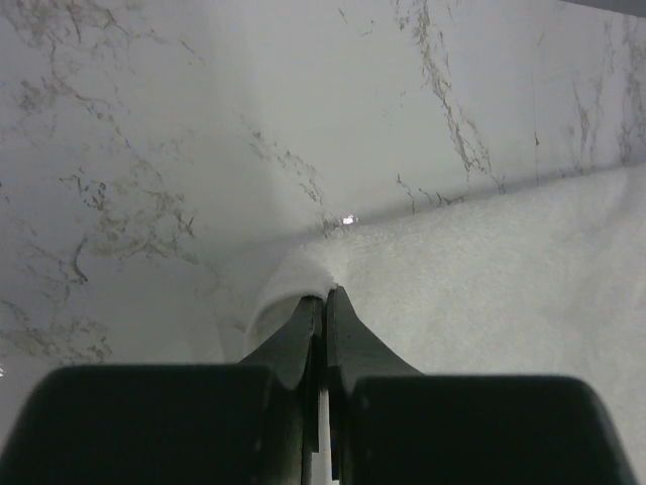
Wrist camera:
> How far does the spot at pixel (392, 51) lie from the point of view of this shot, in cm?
Roughly 18.7cm.
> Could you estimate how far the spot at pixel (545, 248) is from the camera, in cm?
Roughly 26.8cm.
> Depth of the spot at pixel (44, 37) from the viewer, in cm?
Roughly 11.3cm.
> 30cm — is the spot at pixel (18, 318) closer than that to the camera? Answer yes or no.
Yes.
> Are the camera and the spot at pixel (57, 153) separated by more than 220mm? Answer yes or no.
No.
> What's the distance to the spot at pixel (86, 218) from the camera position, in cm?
Roughly 12.2cm.
